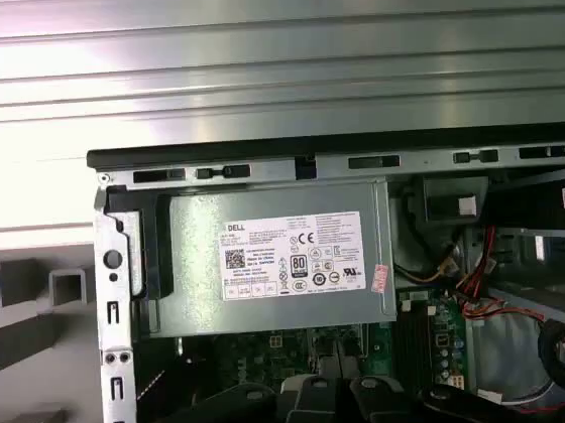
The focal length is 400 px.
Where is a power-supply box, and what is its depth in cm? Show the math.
Position in the image: (271, 259)
Edge pixels: (173, 264), (390, 249)
Span in the image = sqrt((390 - 173)^2 + (264 - 249)^2) = 218 px
Actual span ≈ 11.7 cm
Depth = focal length * actual span / span in the image = 400 * 11.7 / 218 = 21.5 cm
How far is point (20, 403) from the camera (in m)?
0.354
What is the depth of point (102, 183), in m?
0.204
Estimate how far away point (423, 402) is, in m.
0.104
